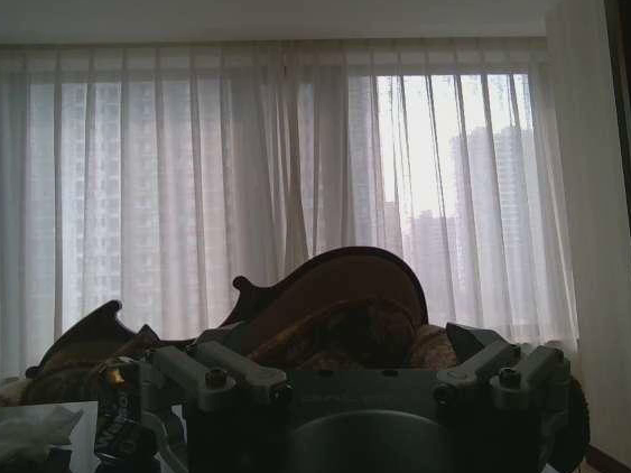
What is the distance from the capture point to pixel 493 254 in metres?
2.54

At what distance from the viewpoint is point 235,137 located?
8.351 feet

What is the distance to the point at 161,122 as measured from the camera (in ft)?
8.30

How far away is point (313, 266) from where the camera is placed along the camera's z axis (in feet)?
6.27

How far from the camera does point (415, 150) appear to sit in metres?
2.60

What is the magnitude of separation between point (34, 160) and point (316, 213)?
5.325ft

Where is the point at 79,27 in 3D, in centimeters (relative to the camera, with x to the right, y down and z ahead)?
(-121.6, -107.7, 224.5)

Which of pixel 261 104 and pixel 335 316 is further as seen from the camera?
pixel 261 104

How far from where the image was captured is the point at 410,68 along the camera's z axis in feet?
8.66

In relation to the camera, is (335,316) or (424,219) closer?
(335,316)

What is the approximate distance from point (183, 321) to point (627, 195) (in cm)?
219.6

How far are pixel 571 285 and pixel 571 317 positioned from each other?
19.1 cm

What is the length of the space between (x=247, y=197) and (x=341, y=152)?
613mm

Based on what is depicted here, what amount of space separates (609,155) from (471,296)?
1.06m

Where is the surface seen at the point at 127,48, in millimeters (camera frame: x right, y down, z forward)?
(-1100, -1100, 2553)

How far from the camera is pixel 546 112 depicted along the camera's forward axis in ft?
8.66

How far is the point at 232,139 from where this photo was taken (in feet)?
8.34

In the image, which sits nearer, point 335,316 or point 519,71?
point 335,316

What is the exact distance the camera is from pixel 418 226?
255.8 centimetres

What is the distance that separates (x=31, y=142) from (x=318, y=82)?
5.511 ft

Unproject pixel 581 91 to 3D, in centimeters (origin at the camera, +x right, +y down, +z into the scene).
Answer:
(119.3, -65.3, 191.3)
